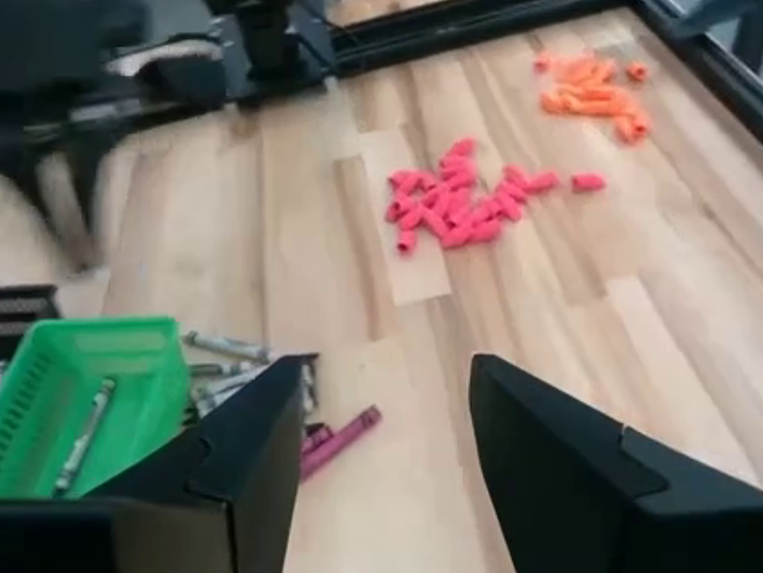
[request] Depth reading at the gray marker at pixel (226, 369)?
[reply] Somewhere near 404 millimeters.
